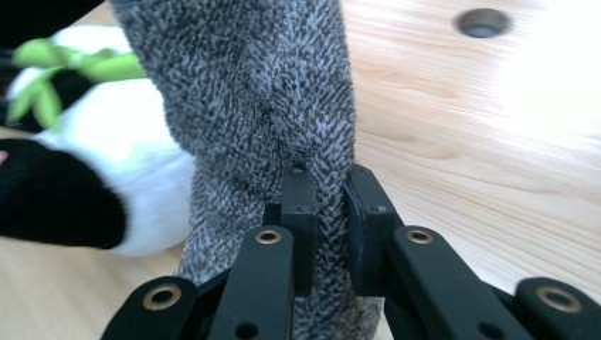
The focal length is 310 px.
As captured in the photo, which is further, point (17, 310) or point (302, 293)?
point (17, 310)

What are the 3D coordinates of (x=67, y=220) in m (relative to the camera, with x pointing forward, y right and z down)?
(0.152, -0.115, 0.025)

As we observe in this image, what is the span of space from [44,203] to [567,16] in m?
0.43

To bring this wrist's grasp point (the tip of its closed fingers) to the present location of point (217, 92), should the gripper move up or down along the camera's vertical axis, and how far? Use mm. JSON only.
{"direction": "up", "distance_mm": 30}

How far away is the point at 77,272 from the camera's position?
0.24 meters

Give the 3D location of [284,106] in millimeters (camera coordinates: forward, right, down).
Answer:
(91, -5, -19)

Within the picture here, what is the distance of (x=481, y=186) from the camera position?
21.6cm

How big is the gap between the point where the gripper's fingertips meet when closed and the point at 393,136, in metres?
0.16

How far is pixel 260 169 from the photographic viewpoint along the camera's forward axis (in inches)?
4.15

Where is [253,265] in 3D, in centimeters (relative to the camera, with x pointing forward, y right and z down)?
(6.1, -0.9, 1.9)

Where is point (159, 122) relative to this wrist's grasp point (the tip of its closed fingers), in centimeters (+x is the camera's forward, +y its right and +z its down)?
(6.3, -8.9, -3.3)

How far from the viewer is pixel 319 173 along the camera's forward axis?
9.3cm

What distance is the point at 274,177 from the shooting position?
0.11 meters

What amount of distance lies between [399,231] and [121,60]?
0.609 ft

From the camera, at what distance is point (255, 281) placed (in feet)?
0.19

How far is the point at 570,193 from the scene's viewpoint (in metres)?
0.20

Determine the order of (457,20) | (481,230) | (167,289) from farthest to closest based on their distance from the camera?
(457,20) → (481,230) → (167,289)

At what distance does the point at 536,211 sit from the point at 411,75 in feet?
0.50

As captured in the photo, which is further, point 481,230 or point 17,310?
point 17,310

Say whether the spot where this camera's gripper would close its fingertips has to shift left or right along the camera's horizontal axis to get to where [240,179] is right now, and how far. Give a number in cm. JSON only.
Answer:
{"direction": "left", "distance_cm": 3.0}

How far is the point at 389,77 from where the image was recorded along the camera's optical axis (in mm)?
290

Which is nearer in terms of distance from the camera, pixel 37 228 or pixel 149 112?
pixel 37 228

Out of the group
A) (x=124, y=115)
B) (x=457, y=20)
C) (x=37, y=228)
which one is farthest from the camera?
(x=457, y=20)

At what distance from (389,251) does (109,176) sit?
0.15m

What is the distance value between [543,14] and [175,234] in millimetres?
379

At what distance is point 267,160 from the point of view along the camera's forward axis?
0.341ft

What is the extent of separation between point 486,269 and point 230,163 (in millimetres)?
172
